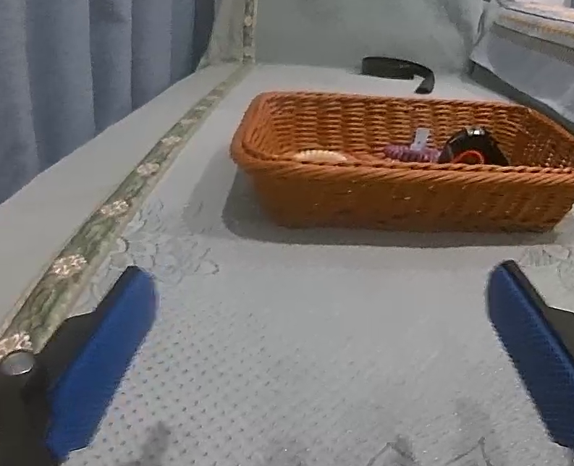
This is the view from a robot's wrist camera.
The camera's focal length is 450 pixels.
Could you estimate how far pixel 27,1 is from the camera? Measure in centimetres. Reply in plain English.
The z-distance from the camera to pixel 27,1 is 49 centimetres.
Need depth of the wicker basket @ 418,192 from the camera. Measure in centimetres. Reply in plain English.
Seen from the camera, the wicker basket @ 418,192 lies at a depth of 29 centimetres.
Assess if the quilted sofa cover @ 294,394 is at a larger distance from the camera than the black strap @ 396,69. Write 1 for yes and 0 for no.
0
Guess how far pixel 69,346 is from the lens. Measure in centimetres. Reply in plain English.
The scene depth at pixel 69,346 is 8 centimetres.
